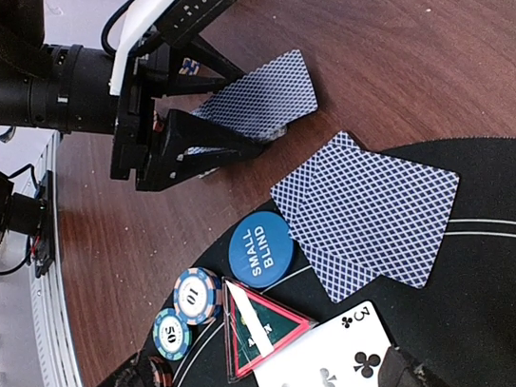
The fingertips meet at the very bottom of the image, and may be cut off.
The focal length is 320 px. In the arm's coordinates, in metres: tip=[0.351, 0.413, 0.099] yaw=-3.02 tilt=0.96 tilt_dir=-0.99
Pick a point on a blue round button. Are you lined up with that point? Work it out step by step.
Blue round button: at (260, 253)
Spot straight below the gripper: (348, 352)
Offset right in the picture ≈ -0.051 m
Offset up in the picture ≈ 0.062 m
Picture right, in the arm's axes = (cos(yaw), sin(yaw)) = (cos(-3.02), sin(-3.02)) = (-0.993, -0.121)
Picture up, in the arm's axes = (-sin(yaw), cos(yaw)) = (0.121, -0.993)
Move = offset right × picture right + offset up × picture up = -0.051 × (-0.993, -0.121) + 0.062 × (0.121, -0.993) = (0.058, -0.055) m
Target = tip + move = (0.351, 0.413) + (0.058, -0.055) = (0.409, 0.358) m
Distance to move = √(0.058² + (-0.055)²) = 0.080 m
Lined up (within 0.02 m)? 0.080 ≥ 0.02, so no
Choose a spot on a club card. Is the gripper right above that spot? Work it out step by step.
Club card: at (317, 384)
Spot straight below the gripper: (348, 352)
Offset right in the picture ≈ -0.018 m
Offset up in the picture ≈ -0.018 m
Picture right, in the arm's axes = (cos(yaw), sin(yaw)) = (cos(-3.02), sin(-3.02)) = (-0.993, -0.121)
Picture up, in the arm's axes = (-sin(yaw), cos(yaw)) = (0.121, -0.993)
Move = offset right × picture right + offset up × picture up = -0.018 × (-0.993, -0.121) + (-0.018) × (0.121, -0.993) = (0.016, 0.020) m
Target = tip + move = (0.351, 0.413) + (0.016, 0.020) = (0.367, 0.433) m
Distance to move = √(0.016² + 0.020²) = 0.026 m
Lined up (within 0.02 m)? 0.026 ≥ 0.02, so no
